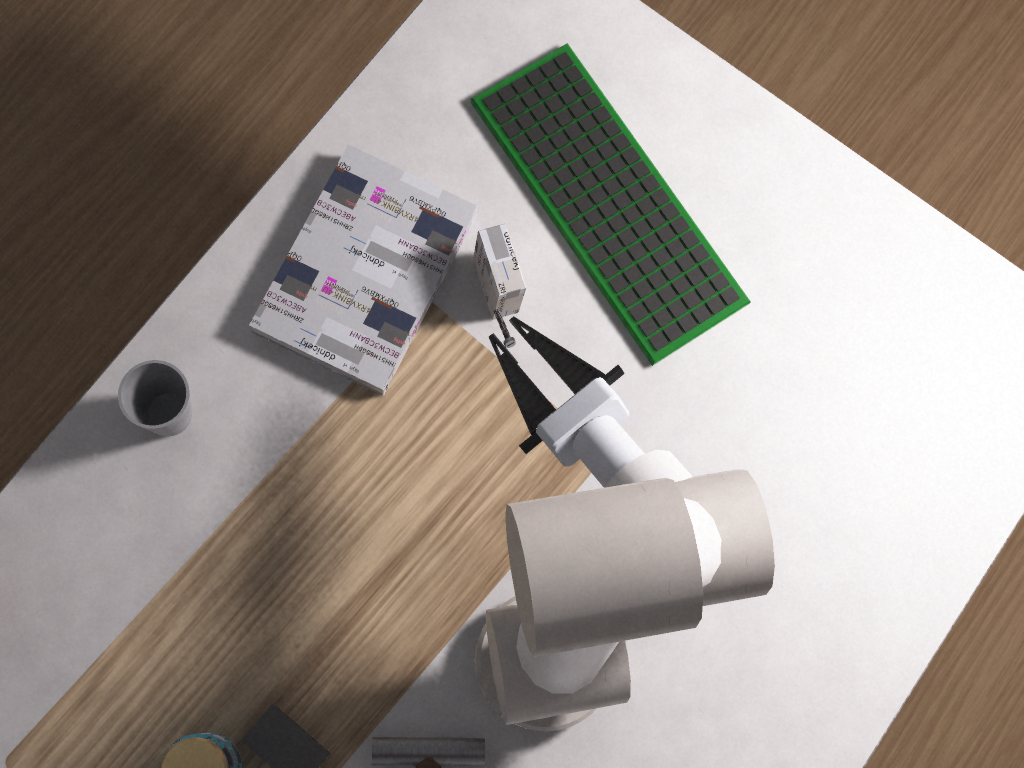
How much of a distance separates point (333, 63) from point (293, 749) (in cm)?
138.1

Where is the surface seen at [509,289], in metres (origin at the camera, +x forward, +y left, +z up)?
(1.374, 0.003, 0.095)

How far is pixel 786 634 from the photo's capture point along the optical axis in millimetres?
1407

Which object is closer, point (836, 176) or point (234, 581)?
point (234, 581)

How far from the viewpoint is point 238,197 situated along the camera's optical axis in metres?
2.282

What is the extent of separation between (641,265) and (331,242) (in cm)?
33.3

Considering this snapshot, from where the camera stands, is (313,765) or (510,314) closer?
(313,765)

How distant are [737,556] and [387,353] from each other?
48.6 centimetres

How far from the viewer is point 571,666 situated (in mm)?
1084

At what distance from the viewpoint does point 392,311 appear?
1.421 metres

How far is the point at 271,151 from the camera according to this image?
230.6cm

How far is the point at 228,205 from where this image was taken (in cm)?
227.8

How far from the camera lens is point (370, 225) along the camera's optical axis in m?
1.441

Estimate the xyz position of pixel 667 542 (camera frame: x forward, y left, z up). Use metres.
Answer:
(0.897, -0.102, -0.104)

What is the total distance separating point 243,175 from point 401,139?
0.865m

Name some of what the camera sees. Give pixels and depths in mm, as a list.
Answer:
- book [364,270]: 1429 mm
- box [499,271]: 1377 mm

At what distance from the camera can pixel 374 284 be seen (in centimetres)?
142.6

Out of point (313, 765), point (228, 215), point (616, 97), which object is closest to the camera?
point (313, 765)
